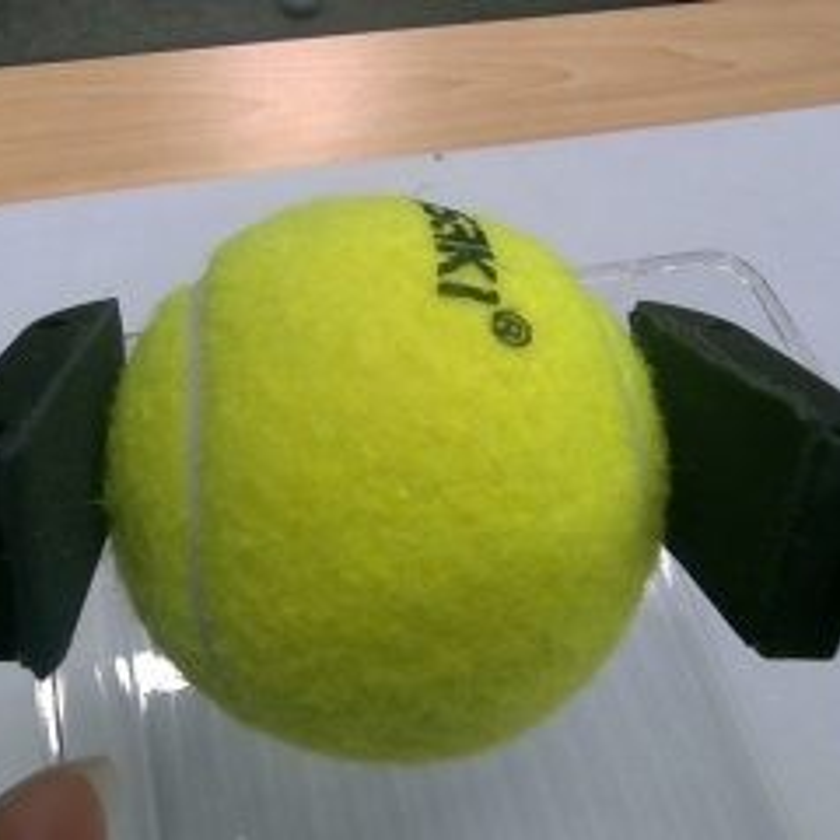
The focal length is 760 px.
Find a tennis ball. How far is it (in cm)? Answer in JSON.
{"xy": [383, 491], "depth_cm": 7.5}
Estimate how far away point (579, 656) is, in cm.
8.5
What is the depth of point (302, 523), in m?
0.08
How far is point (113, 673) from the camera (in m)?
0.18
